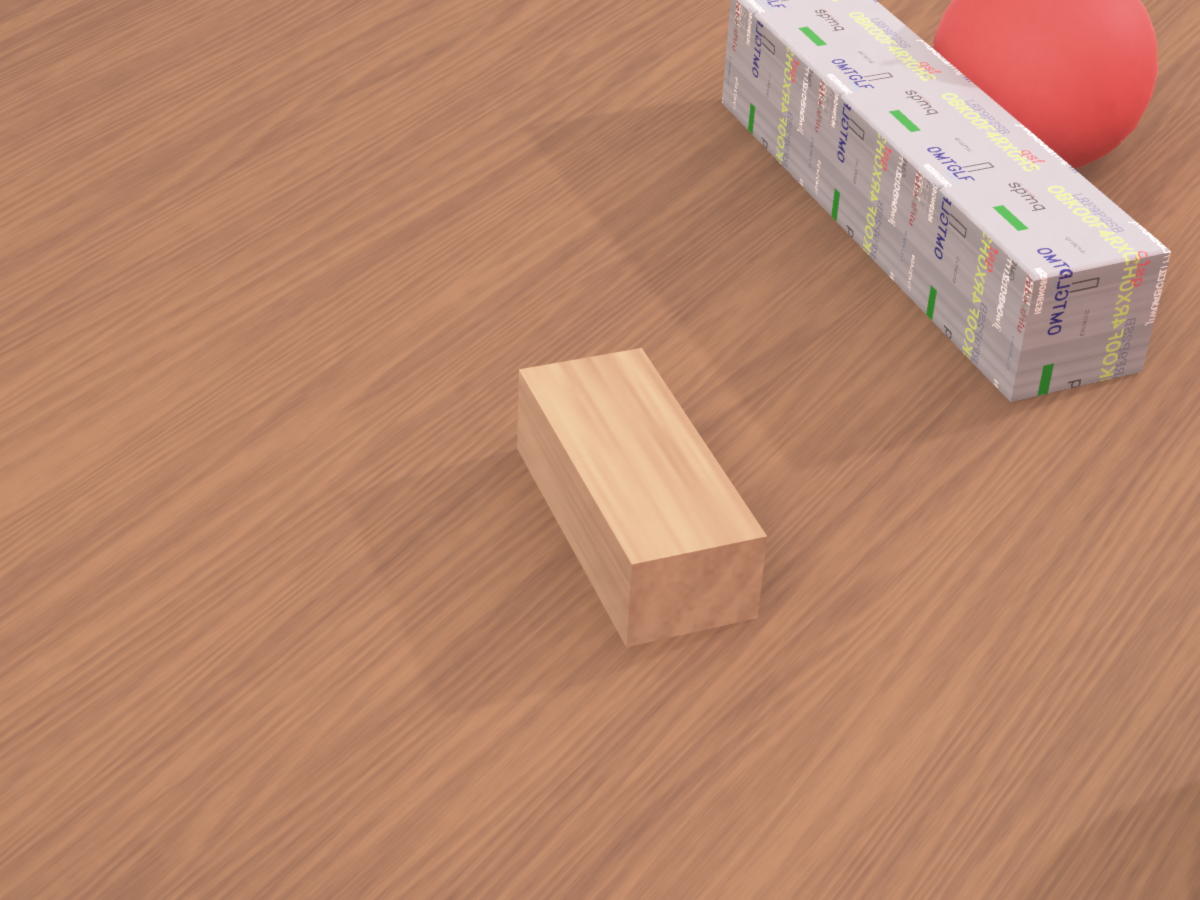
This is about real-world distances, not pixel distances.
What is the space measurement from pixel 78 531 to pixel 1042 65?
1.031ft

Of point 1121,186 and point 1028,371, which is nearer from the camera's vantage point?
point 1028,371

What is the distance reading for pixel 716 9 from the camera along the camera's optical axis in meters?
0.758

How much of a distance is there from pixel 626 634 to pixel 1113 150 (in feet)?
0.964

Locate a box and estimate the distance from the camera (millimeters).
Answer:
(947,193), 578 millimeters

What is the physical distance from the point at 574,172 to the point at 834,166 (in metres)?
0.082

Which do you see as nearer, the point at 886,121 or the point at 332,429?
the point at 332,429

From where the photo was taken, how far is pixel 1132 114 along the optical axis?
64.4cm

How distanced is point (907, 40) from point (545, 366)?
195 mm

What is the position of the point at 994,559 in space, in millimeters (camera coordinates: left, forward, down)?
(-97, 517, 27)

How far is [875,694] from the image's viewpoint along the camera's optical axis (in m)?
0.477

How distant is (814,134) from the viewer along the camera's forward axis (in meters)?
0.643

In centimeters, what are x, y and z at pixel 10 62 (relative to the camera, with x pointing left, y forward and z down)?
(19.6, 70.2, -12.9)

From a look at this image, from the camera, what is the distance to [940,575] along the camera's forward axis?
51.1 centimetres

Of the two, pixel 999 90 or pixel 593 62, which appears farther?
pixel 593 62

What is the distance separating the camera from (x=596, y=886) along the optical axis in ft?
1.405

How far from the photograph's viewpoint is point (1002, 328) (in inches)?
22.25

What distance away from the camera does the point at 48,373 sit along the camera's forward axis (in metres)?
0.562
